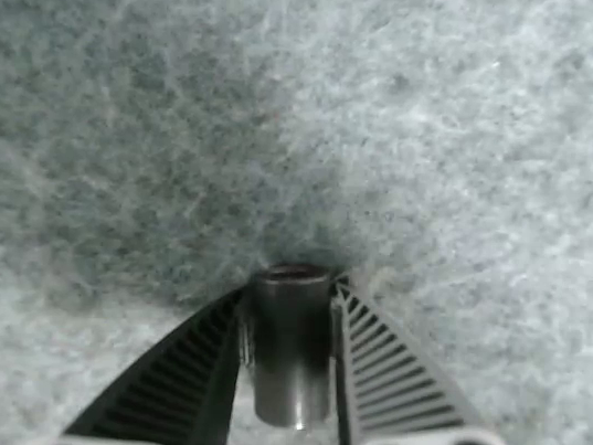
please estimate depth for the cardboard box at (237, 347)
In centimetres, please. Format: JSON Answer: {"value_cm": null}
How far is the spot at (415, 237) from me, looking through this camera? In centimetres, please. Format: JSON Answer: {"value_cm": 12.2}
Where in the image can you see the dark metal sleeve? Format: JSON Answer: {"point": [288, 345]}
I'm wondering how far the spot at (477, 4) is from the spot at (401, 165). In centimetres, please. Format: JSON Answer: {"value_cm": 4.1}
